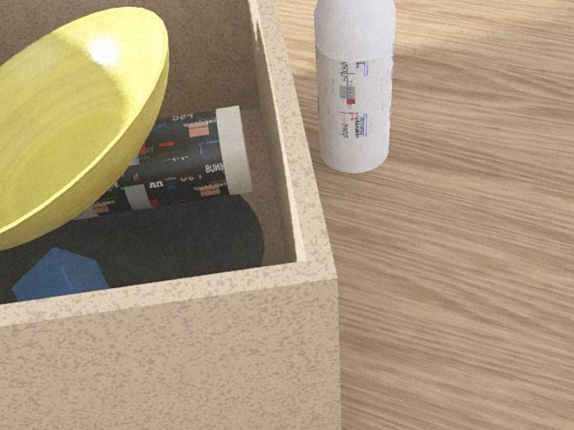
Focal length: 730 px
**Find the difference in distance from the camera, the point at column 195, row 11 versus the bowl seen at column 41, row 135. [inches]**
5.3 inches

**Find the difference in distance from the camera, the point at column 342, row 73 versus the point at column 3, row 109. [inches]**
3.0 inches

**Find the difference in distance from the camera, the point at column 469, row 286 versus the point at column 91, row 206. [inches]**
2.9 inches

